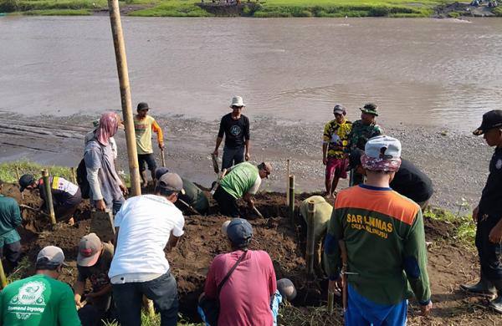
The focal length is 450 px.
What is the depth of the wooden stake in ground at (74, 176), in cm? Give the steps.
Edges: (72, 167), (74, 183)
Real size ≈ 29.2 cm
Apparent size = √((74 - 72)² + (183 - 167)²) = 16 px
Depth = focal length × real size / apparent size = 450 × 29.2 / 16 = 821.2 cm
